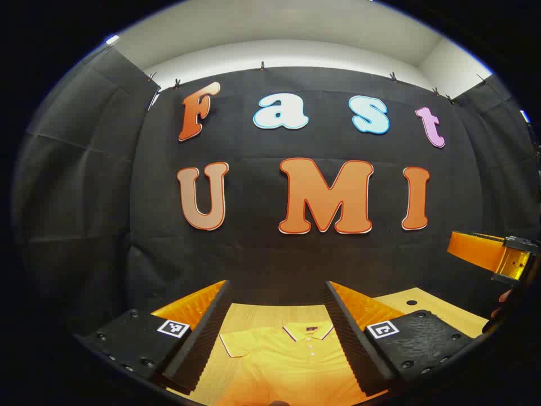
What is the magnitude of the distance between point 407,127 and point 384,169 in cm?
32.6

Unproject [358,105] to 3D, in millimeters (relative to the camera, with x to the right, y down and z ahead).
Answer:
(424, -547, 687)

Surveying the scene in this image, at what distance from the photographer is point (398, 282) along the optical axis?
633 mm

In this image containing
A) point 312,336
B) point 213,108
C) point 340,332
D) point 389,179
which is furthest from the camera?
point 213,108

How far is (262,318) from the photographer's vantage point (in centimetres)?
58.2

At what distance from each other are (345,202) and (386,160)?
292 millimetres

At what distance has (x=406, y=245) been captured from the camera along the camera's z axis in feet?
2.079

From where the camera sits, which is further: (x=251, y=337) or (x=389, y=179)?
(x=389, y=179)

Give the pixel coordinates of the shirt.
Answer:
[284,361]

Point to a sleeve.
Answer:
(236, 343)

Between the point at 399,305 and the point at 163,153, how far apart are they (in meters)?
1.422

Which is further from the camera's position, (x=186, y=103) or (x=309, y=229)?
(x=186, y=103)

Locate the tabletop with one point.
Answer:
(442, 307)

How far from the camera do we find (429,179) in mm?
606

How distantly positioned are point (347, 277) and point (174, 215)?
85.1 centimetres

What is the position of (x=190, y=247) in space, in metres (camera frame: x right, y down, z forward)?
(-0.373, 0.232, 0.751)

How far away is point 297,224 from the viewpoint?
0.685m

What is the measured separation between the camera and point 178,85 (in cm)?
86.5

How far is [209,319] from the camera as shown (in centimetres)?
8.6

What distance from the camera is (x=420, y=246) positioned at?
0.623 m
